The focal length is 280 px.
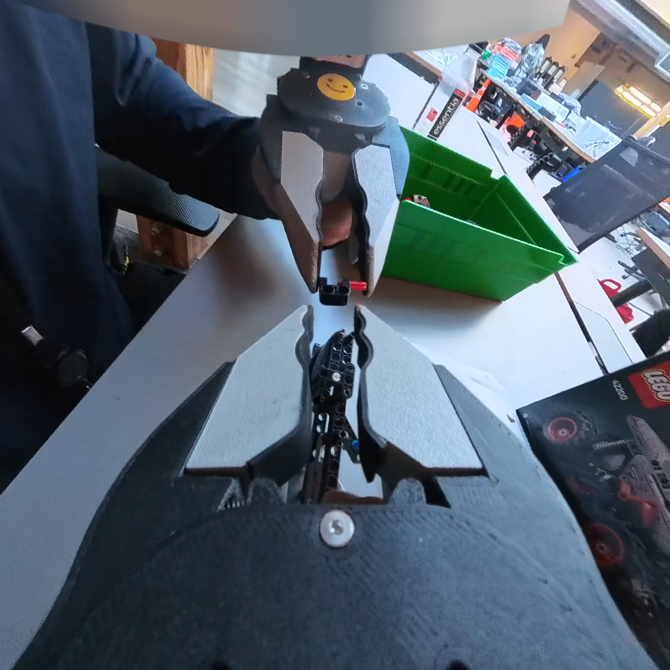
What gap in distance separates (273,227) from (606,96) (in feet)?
24.185

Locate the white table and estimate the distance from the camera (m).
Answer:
(453, 326), 0.358 m

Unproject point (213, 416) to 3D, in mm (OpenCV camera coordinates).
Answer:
(-33, 22, 75)

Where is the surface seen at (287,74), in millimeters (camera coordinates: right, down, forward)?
(-31, -169, 183)

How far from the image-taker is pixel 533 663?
1.45 inches

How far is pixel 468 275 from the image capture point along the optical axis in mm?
372

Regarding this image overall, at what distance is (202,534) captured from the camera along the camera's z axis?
49mm

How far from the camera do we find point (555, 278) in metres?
0.592

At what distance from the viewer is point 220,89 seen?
226.4 centimetres

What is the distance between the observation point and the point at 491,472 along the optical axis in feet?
0.207

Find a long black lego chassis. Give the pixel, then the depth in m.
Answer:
(333, 391), 0.148 m

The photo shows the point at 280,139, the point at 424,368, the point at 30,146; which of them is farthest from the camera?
the point at 30,146

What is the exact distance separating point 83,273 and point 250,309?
14.3cm

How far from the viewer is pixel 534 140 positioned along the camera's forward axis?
3.797 meters

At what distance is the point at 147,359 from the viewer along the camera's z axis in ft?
0.644

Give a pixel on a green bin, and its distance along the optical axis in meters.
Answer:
(471, 250), 0.328 meters

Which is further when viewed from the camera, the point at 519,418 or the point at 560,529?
the point at 519,418

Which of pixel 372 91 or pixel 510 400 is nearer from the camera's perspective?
pixel 372 91

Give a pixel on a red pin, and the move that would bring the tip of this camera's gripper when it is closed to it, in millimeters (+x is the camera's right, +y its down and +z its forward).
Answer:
[358, 285], offset (13, -13, -1)

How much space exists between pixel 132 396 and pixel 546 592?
21.3 centimetres

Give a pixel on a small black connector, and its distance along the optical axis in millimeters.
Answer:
[333,289], 146 millimeters
